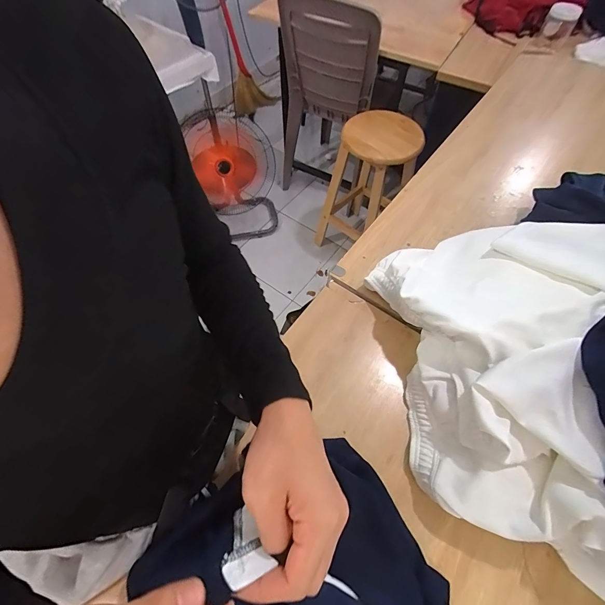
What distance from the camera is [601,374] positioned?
405 millimetres

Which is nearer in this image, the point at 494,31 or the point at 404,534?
the point at 404,534

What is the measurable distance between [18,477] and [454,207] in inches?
33.76

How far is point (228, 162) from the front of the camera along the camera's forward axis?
1514 millimetres

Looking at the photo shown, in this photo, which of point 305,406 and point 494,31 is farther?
point 494,31

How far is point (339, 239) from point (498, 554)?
4.829ft

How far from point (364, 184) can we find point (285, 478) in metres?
1.66

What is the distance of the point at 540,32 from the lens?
127.0 cm

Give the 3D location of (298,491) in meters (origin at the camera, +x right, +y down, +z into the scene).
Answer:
(-0.003, 0.138, 0.242)

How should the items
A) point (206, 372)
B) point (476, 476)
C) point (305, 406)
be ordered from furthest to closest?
point (476, 476)
point (206, 372)
point (305, 406)

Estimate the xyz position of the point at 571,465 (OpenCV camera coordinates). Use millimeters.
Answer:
(303, 184, 375)

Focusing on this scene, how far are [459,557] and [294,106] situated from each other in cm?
187.4

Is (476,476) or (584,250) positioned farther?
(584,250)

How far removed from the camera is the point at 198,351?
372 millimetres

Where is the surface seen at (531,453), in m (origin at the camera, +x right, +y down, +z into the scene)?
(0.283, 0.187, 0.411)

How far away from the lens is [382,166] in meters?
1.22

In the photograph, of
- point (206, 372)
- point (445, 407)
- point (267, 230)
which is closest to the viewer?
point (206, 372)

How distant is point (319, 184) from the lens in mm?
2096

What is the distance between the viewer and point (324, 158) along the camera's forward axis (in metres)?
2.31

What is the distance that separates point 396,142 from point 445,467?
1.14 m

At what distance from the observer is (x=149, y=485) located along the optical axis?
13.43 inches

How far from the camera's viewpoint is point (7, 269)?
15.7cm

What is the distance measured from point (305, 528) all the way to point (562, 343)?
0.41 metres
